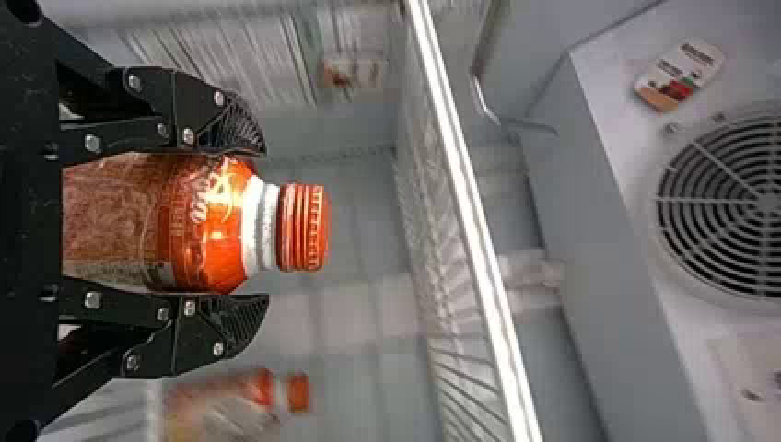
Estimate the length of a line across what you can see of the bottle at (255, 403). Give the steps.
Real size ≈ 12.6 cm
Edges: (165, 409), (308, 401)
Size in pixels = sqrt((308 - 165)^2 + (409 - 401)^2) = 143 px
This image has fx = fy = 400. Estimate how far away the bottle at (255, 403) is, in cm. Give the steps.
Depth = focal length * real size / size in pixels = 400 * 12.6 / 143 = 35.2 cm
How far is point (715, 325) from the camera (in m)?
0.35
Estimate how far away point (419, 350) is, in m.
0.54
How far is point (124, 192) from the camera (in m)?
0.14
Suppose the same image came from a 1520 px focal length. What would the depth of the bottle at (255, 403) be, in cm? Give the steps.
Depth = focal length * real size / size in pixels = 1520 * 12.6 / 143 = 133.9 cm
